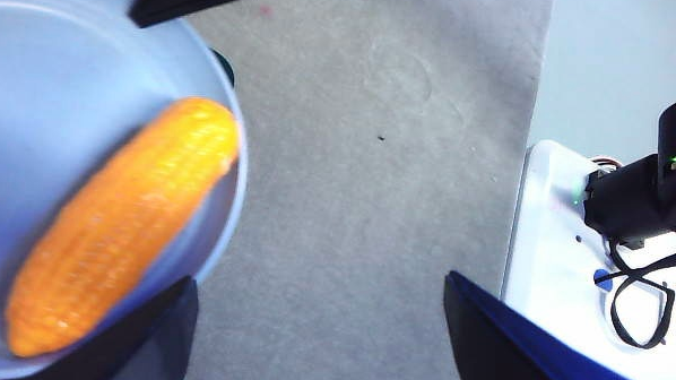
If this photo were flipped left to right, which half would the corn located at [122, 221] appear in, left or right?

Right

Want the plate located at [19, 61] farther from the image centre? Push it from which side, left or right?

Right

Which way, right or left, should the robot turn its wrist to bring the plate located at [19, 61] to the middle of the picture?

Left

